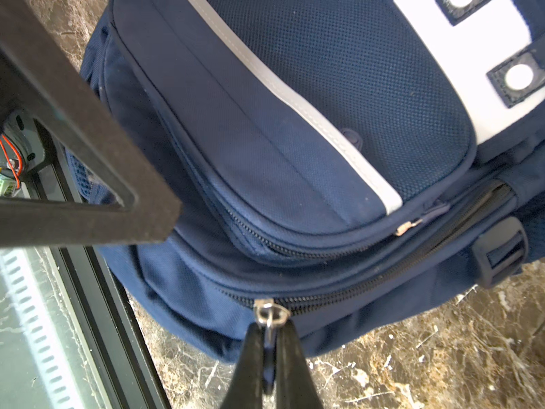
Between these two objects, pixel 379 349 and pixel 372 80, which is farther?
pixel 379 349

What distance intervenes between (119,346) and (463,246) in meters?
0.312

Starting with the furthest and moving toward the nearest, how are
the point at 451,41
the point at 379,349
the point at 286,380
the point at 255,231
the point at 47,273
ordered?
the point at 47,273 → the point at 379,349 → the point at 451,41 → the point at 255,231 → the point at 286,380

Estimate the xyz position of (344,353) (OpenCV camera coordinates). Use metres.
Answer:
(0.065, 0.125, 0.208)

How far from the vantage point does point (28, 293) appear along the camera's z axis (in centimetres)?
25.0

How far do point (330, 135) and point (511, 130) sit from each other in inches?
3.63

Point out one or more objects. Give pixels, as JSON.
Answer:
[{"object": "side buckle", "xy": [500, 251]}]

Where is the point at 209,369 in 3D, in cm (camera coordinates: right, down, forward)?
(-6.3, 15.3, 22.8)

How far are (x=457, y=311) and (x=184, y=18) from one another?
0.922ft

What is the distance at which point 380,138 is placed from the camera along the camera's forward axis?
0.110 meters

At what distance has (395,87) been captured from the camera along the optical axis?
11.3 cm

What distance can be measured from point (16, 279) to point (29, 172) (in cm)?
11.3

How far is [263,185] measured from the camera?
3.93 inches

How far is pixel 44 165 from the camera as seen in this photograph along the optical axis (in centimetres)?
24.2

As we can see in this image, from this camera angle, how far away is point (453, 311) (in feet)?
0.641

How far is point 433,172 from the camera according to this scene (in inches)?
4.14

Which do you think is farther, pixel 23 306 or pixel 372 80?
pixel 23 306

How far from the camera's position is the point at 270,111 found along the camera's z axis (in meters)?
0.110
